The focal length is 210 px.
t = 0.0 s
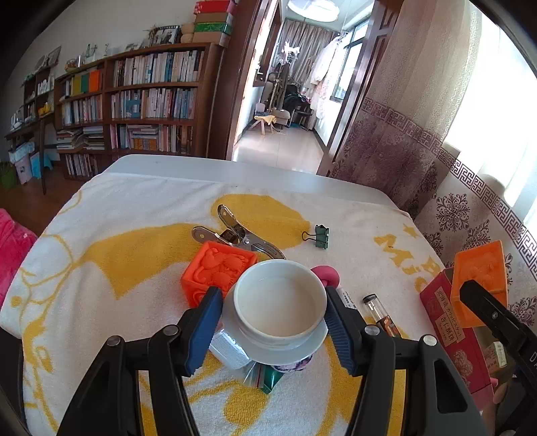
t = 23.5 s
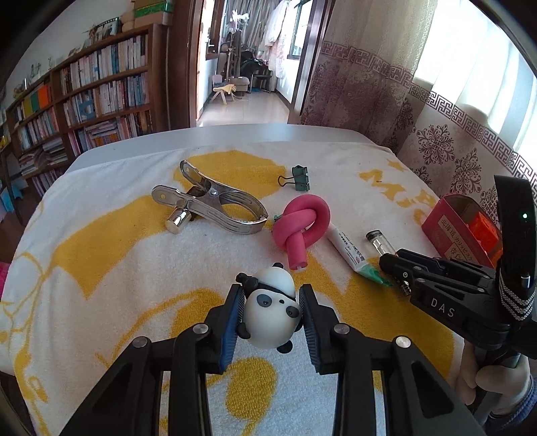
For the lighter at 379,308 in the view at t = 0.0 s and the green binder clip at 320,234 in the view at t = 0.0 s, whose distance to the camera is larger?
the green binder clip
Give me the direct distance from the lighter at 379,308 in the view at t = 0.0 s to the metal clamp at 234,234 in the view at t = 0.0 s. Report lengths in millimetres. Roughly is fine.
206 mm
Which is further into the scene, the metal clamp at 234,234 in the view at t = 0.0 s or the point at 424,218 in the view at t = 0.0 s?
the point at 424,218 in the view at t = 0.0 s
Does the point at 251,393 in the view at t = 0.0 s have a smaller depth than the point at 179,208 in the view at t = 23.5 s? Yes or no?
yes
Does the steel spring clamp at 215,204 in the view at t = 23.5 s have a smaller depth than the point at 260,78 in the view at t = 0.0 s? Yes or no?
yes
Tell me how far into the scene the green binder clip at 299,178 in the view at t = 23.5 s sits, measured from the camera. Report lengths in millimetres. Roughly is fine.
254 mm
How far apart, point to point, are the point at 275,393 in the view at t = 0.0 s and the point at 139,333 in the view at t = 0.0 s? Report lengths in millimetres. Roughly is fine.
135 mm
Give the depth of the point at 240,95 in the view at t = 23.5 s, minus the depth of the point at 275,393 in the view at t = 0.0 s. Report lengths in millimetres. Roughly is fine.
2970 mm
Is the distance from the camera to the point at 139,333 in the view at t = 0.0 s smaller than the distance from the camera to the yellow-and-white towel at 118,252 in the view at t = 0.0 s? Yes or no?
yes
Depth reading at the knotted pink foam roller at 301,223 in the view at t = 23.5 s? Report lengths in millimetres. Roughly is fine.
174 mm
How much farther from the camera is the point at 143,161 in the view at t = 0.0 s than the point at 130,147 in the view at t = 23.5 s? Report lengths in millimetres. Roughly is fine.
78 mm
